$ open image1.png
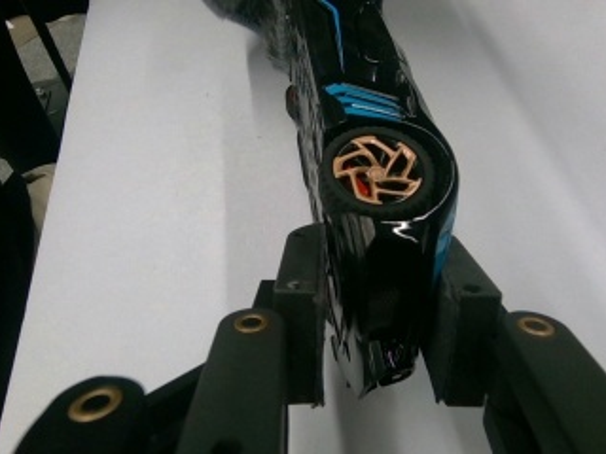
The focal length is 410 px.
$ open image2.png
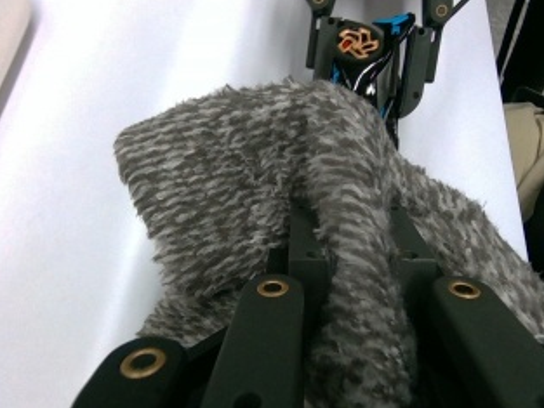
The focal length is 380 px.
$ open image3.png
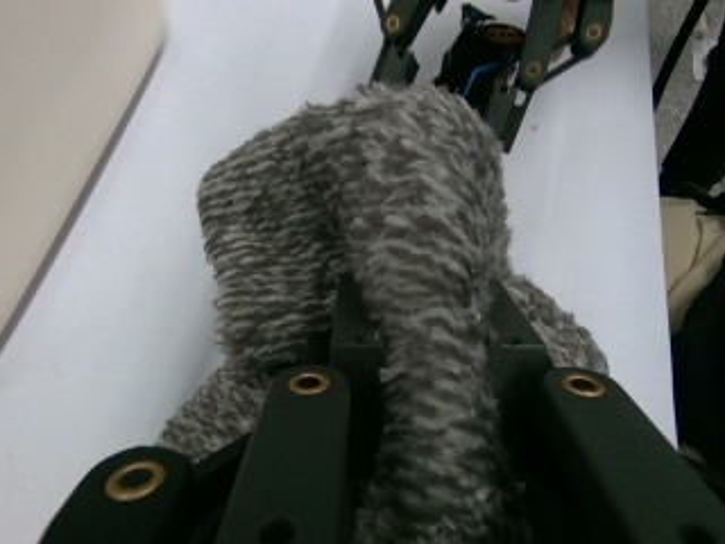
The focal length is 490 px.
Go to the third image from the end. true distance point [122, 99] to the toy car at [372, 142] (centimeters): 16
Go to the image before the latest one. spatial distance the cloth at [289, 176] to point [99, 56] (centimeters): 20
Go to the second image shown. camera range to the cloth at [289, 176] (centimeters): 9
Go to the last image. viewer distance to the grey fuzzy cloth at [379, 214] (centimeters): 8
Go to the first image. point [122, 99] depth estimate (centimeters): 20
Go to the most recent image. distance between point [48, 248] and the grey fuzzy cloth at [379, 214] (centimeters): 20
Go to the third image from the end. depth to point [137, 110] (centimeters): 20
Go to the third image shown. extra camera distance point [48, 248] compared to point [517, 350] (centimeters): 15
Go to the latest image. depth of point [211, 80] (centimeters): 28
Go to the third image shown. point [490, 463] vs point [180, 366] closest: point [490, 463]
